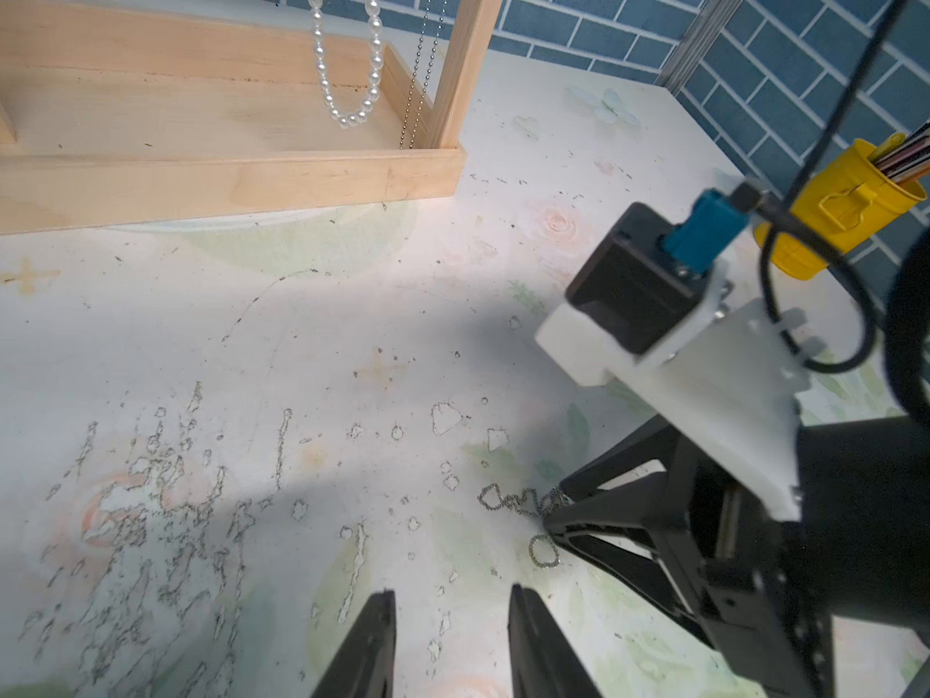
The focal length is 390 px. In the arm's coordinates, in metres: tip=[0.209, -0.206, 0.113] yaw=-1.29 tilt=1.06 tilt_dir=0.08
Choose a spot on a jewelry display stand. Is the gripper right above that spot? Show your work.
Jewelry display stand: at (94, 114)
Going straight down, the gripper lands at: (375, 613)
Error right in the picture ≈ -0.211 m
Error up in the picture ≈ 0.263 m
Picture right, in the arm's axes = (cos(yaw), sin(yaw)) = (cos(-1.29), sin(-1.29)) = (0.277, -0.961)
Picture up, in the arm's axes = (-sin(yaw), cos(yaw)) = (0.961, 0.277)
Move = error right × picture right + error up × picture up = -0.211 × (0.277, -0.961) + 0.263 × (0.961, 0.277) = (0.194, 0.276) m
New position = tip + move = (0.209, -0.206) + (0.194, 0.276) = (0.403, 0.070) m
Length of the move = √(0.194² + 0.276²) = 0.337 m
Lined up (within 0.02 m)? 0.337 ≥ 0.02, so no
